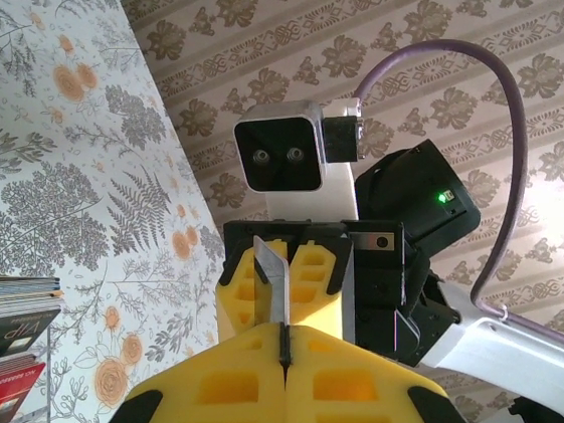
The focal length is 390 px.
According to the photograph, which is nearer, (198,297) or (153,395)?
(153,395)

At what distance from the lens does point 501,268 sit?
0.686 meters

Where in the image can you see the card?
[275,281]

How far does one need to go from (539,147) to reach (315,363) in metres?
0.699

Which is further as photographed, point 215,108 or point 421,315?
point 215,108

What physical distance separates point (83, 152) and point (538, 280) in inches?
28.88

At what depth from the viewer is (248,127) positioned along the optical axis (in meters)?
0.189

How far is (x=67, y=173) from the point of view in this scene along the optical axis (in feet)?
1.221

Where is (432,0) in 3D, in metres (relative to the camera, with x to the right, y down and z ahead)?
(0.232, -0.324, 0.592)

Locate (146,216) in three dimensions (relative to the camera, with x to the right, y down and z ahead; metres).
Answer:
(-0.166, 0.006, 0.477)

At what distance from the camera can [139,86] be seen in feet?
1.849

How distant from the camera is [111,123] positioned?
466mm

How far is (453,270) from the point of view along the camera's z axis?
703 mm

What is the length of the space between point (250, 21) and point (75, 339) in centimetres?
53.7

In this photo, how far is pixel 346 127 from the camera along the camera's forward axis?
191 mm

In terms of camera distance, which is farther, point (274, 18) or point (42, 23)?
point (274, 18)

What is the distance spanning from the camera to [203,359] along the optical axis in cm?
7.5

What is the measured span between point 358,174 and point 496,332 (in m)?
0.398
